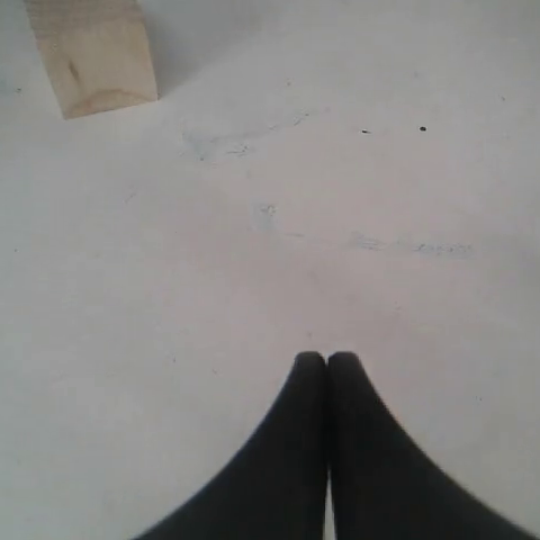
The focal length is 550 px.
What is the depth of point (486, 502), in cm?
26.6
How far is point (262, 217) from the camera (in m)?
0.343
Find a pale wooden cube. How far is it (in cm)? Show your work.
Location: (92, 57)
Edge pixels: (42, 60), (147, 38)
Size in the image = √((147 - 42)² + (60 - 38)²) = 107 px
True size ≈ 6.0 cm
Depth = focal length · true size / size in the image = 550 · 6.0 / 107 = 30.8 cm
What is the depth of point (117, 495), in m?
0.250
